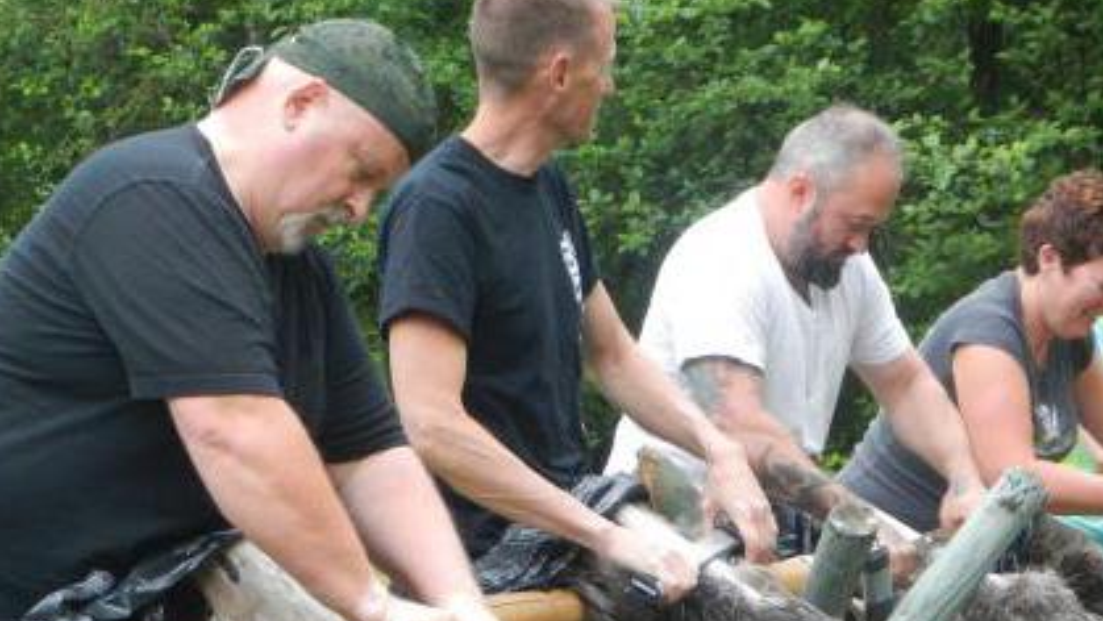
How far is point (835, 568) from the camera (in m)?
4.43
